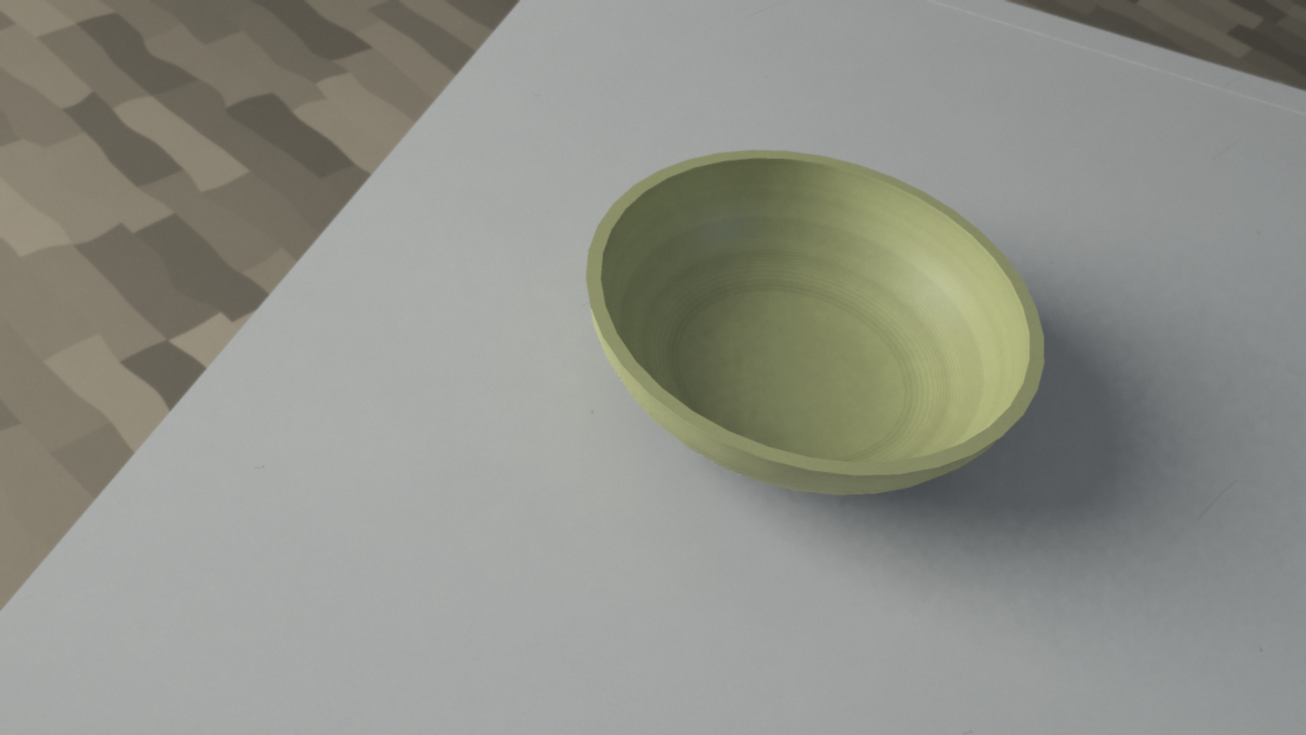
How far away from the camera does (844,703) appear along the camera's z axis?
231 mm

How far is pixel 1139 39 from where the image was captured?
4.769ft

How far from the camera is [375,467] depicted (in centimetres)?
25.2

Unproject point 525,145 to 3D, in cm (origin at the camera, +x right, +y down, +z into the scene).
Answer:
(-3.2, -5.6, 32.9)

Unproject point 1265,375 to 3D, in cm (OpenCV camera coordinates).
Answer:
(14.6, 0.2, 30.9)

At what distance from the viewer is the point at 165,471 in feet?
0.801

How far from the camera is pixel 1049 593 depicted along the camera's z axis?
25.5cm

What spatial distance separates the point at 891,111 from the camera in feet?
1.193

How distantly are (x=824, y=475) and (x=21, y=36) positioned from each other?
114.7 cm

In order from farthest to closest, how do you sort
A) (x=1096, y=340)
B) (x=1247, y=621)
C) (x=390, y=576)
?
(x=1096, y=340) > (x=1247, y=621) > (x=390, y=576)

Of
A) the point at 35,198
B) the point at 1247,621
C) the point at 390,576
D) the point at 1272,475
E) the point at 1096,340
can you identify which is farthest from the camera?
the point at 35,198

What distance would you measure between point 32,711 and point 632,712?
0.098 m

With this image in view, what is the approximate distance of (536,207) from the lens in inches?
12.31

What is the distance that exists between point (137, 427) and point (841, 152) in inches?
26.60

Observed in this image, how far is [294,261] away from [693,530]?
2.697 feet

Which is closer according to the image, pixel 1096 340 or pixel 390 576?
pixel 390 576

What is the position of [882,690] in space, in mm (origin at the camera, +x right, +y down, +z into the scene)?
(42, 58, 234)

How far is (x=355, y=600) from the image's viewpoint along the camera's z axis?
0.758 feet

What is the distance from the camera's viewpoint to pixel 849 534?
257 mm

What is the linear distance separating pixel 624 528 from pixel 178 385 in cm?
73.8

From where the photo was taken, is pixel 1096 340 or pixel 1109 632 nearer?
pixel 1109 632

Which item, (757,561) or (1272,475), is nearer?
(757,561)

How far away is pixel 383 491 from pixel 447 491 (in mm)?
12
